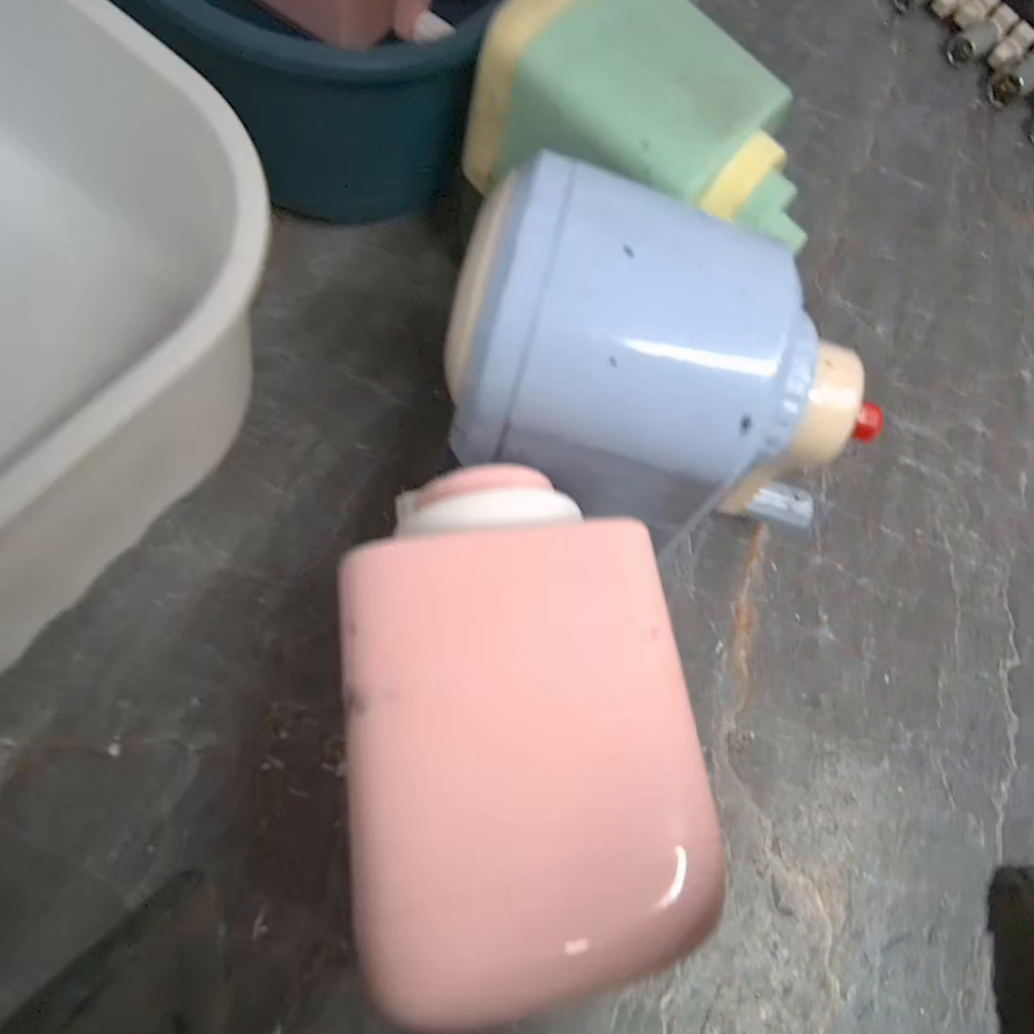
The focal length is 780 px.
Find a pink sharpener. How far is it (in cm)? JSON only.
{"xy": [527, 775], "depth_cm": 10.9}
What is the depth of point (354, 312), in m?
0.223
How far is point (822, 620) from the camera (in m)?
0.222
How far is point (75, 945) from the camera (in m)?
0.151
